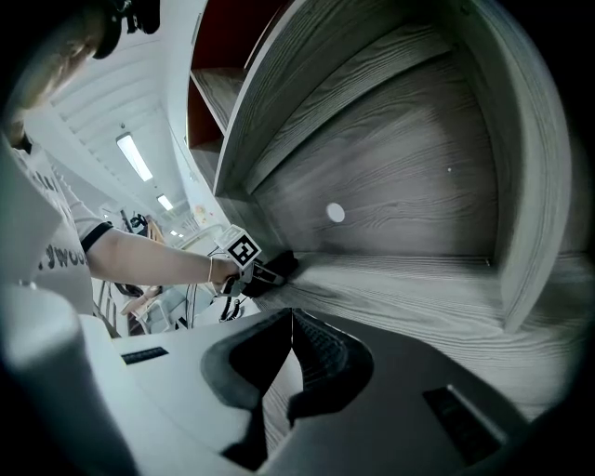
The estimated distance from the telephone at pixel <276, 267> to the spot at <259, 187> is 28.1 centimetres.
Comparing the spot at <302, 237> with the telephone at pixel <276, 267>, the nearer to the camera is the telephone at pixel <276, 267>.
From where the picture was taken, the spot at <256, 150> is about 29.1 centimetres away.
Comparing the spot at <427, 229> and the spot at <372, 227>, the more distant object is the spot at <372, 227>.
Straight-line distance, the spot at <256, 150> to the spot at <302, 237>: 29.1 centimetres.
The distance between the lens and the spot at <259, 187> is 46.4 centimetres.
